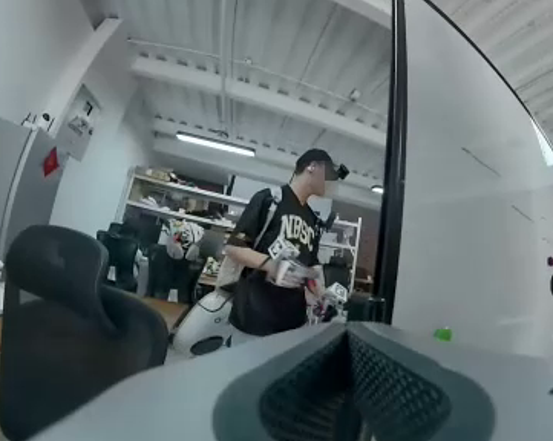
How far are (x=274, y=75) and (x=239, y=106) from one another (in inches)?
38.43

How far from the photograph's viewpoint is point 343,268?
152.10 inches

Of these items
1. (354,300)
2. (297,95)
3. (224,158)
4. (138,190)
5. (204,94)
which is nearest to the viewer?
(354,300)

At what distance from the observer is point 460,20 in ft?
3.452

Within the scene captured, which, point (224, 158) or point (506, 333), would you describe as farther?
point (224, 158)

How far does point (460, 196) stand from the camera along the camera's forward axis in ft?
0.815

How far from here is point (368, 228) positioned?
15.905 ft

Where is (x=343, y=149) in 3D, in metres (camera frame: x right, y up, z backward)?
(1.149, 1.270, -3.839)

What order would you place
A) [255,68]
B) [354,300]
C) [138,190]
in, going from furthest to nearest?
[138,190] → [255,68] → [354,300]

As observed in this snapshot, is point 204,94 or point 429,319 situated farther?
point 204,94

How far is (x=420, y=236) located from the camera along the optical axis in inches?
8.67

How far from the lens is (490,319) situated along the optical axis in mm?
247

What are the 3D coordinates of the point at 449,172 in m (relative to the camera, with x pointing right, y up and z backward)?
(0.229, 0.065, -0.247)

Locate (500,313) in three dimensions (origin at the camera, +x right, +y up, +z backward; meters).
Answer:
(0.359, -0.169, -0.257)

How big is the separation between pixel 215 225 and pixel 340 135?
2525 mm

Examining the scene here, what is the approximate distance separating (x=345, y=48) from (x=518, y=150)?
2.070 metres

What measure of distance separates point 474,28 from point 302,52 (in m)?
1.622

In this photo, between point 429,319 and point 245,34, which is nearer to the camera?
point 429,319

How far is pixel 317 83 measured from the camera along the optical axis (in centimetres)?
240.5

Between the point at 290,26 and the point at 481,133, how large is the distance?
217.2cm

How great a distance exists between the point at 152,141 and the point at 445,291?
5319mm

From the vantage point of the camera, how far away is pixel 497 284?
25.9 cm

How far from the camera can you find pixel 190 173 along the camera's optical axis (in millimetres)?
5119
